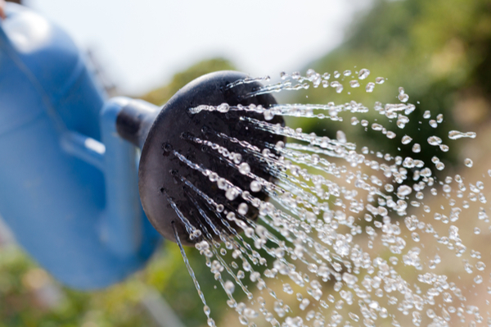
**Question:** How far does pixel (x=123, y=197) sit from the dark plastic nozzle seen at (x=180, y=142)? Report lengths in mm. Digits only.
**Answer:** 135

**Question:** How far into the scene is the dark plastic nozzle seen at (x=180, y=142), counting from the camera? Report lengths in mm. Digits only.
**Answer:** 260

**Question:** Which of pixel (x=123, y=197) or pixel (x=218, y=165) is the shorter distance from the camera?
**Answer:** pixel (x=218, y=165)

